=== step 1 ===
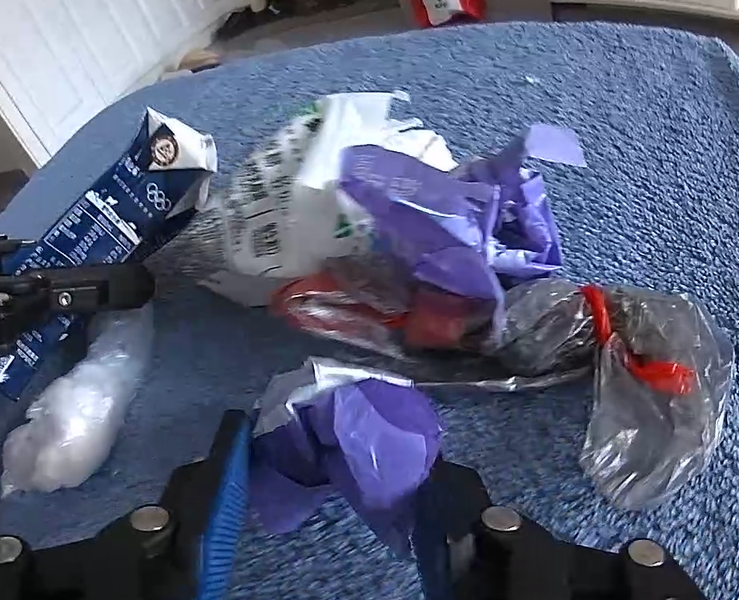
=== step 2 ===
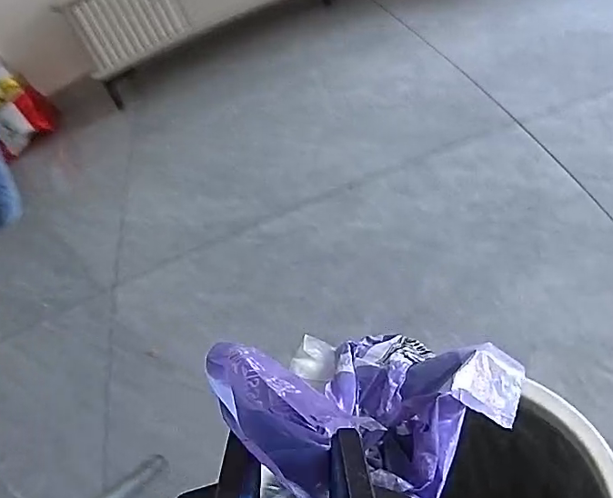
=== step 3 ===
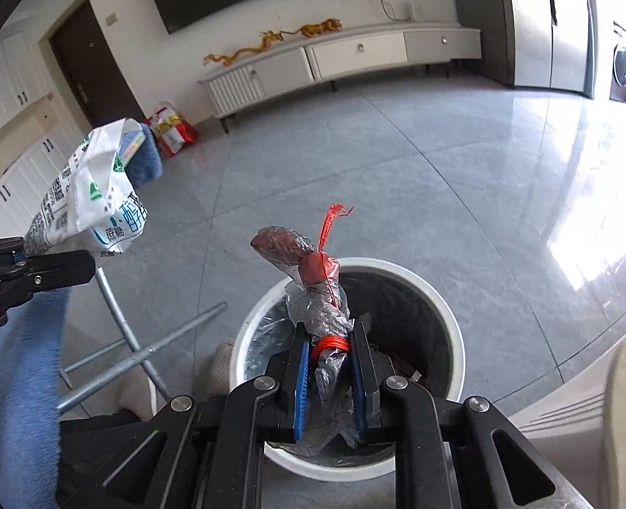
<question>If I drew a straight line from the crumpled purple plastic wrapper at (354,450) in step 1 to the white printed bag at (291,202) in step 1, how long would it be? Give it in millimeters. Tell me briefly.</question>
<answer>I'd say 78 mm.</answer>
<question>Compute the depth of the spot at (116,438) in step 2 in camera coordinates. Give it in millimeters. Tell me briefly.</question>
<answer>It's roughly 723 mm from the lens.</answer>
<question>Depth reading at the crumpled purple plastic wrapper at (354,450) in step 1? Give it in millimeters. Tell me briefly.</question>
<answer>Roughly 96 mm.</answer>
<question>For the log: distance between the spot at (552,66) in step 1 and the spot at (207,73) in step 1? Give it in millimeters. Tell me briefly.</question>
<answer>Approximately 306 mm.</answer>
